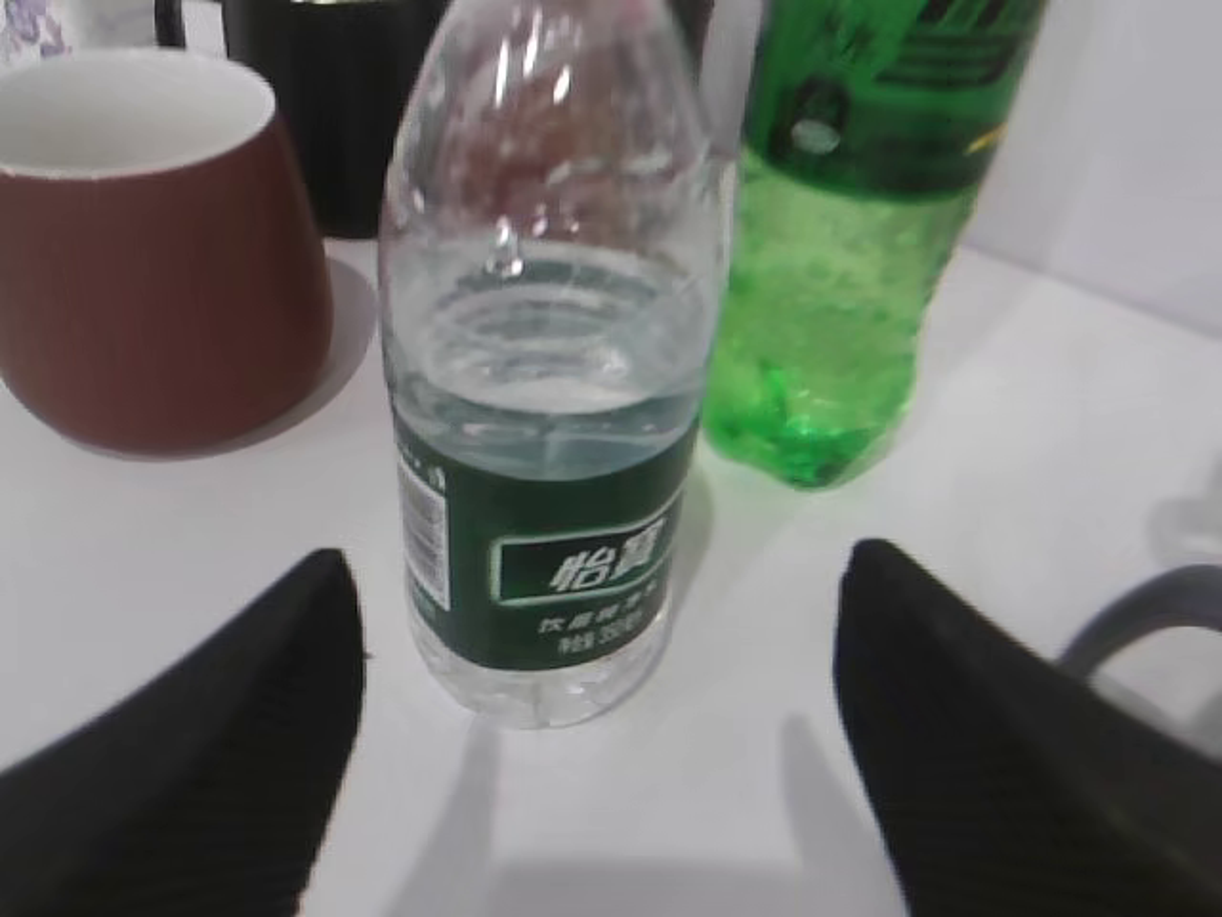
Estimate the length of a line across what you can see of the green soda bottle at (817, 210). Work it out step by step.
True span ~ 5.3 cm
Opposite edges: (740, 186), (951, 254)
Apparent span = sqrt((951 - 740)**2 + (254 - 186)**2) = 222 px
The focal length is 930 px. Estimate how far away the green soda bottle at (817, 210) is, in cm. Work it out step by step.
Distance from the camera = focal length * true span / apparent span = 930 * 5.3 / 222 = 22.2 cm
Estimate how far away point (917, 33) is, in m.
0.182
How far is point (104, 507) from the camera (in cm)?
23.3
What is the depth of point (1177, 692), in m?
0.212
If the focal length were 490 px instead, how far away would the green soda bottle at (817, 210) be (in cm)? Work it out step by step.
Distance from the camera = focal length * true span / apparent span = 490 * 5.3 / 222 = 11.7 cm
